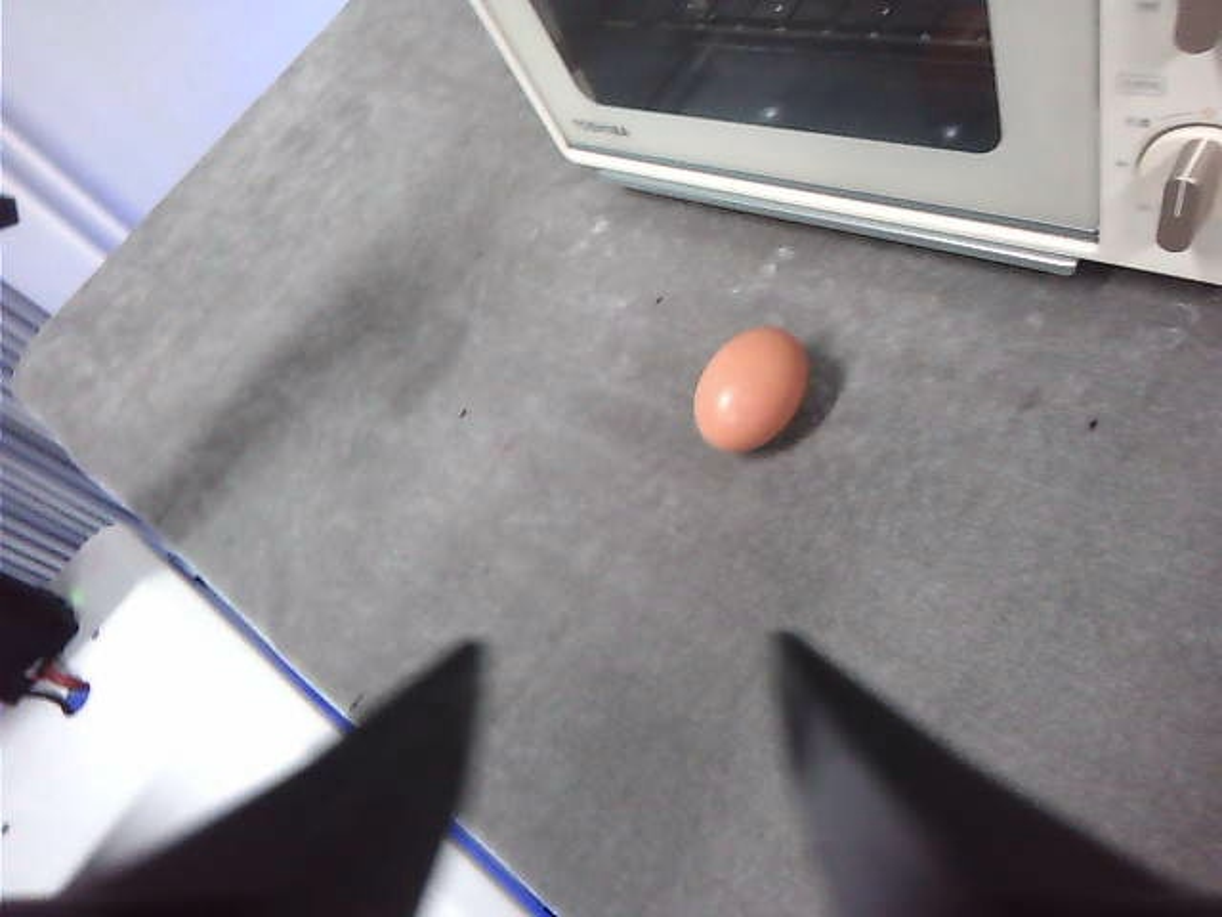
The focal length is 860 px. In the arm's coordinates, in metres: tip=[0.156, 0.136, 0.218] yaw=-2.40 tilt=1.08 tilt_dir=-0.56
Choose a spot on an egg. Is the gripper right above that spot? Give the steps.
Egg: pixel (753, 383)
Spot straight below the gripper: (910, 906)
Gap right in the picture ≈ -0.018 m
Gap up in the picture ≈ 0.185 m
Picture right, in the arm's axes = (cos(yaw), sin(yaw)) = (cos(-2.40), sin(-2.40)) = (-0.737, -0.675)
Picture up, in the arm's axes = (-sin(yaw), cos(yaw)) = (0.675, -0.737)
Move = gap right × picture right + gap up × picture up = -0.018 × (-0.737, -0.675) + 0.185 × (0.675, -0.737) = (0.138, -0.124) m
New position = tip + move = (0.156, 0.136) + (0.138, -0.124) = (0.294, 0.012) m
Distance to move = √(0.138² + (-0.124)²) = 0.186 m
Lined up (within 0.02 m)? 0.186 ≥ 0.02, so no
